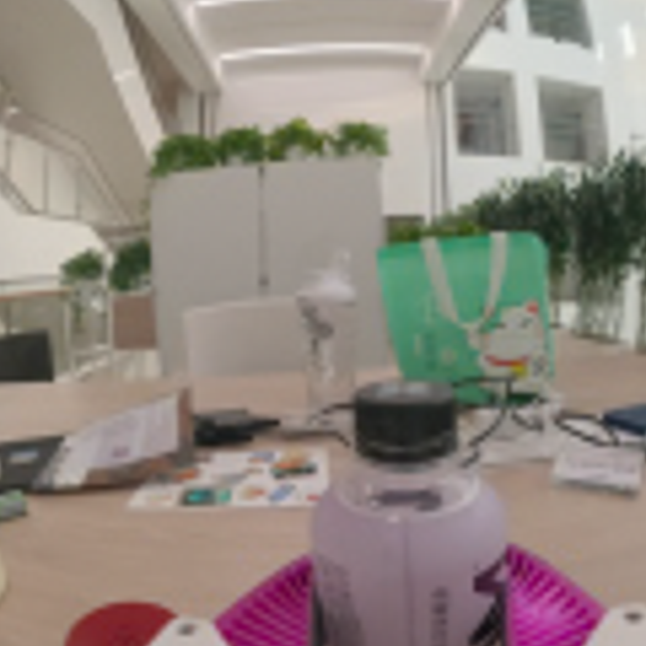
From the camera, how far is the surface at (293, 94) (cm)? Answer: From where the picture was taken, the surface at (293, 94) is about 685.1 cm away.
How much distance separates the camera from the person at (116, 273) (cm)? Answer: I can't tell, because I don't see any person.
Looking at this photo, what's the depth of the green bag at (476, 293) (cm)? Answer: The green bag at (476, 293) is at a depth of 66.4 cm.
